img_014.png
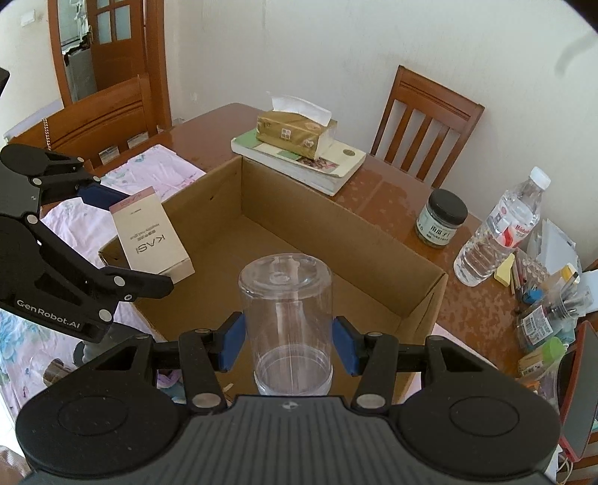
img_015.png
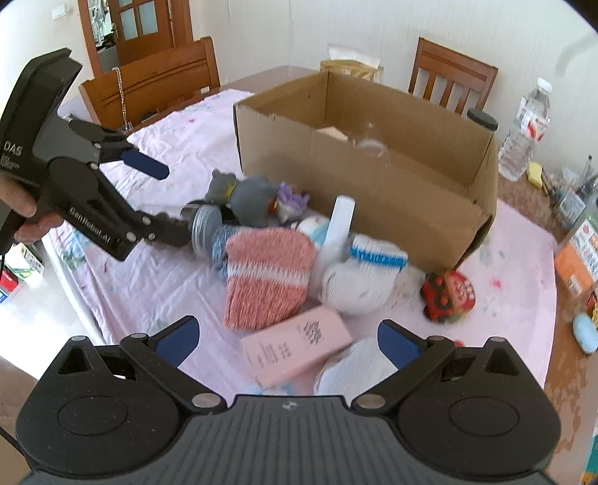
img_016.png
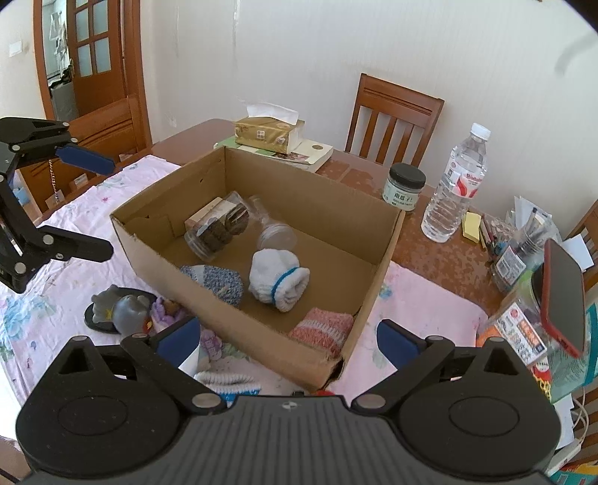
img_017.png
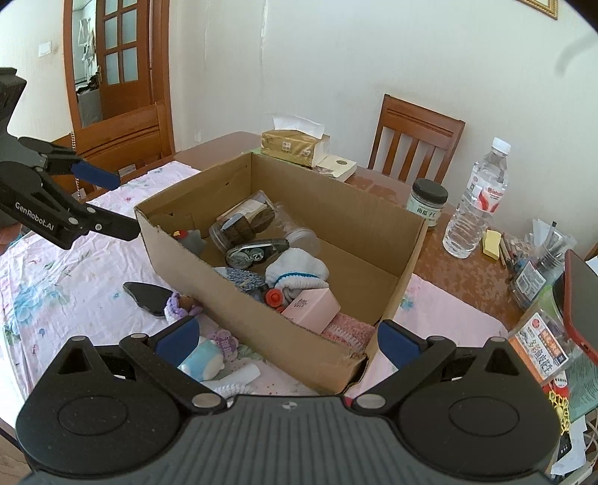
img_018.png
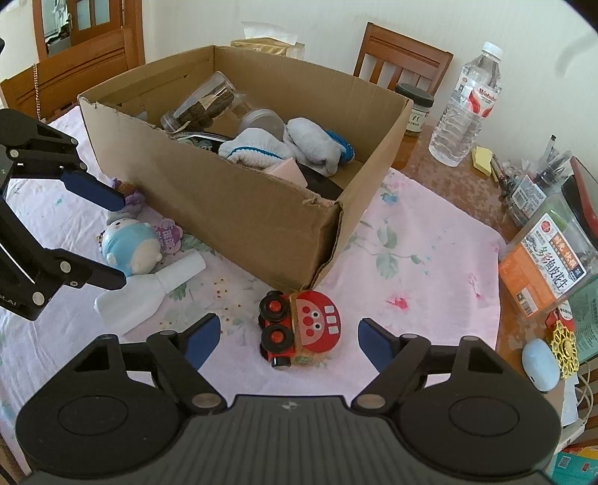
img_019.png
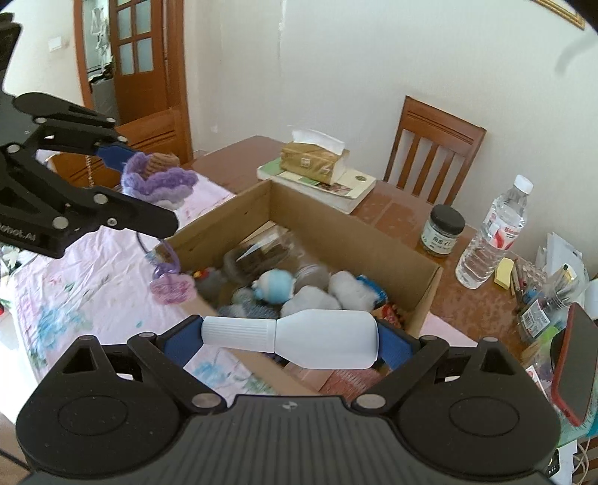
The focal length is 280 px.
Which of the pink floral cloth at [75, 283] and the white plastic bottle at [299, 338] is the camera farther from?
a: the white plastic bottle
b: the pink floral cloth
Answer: b
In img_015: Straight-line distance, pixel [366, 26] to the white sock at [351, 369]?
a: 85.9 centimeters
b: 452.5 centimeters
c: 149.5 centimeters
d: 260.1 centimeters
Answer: c
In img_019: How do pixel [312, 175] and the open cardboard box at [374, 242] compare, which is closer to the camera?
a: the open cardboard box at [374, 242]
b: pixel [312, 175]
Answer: a
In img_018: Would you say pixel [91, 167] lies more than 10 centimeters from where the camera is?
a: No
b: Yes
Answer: b
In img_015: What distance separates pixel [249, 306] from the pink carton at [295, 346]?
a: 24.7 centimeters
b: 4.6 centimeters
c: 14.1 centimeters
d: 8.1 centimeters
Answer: b
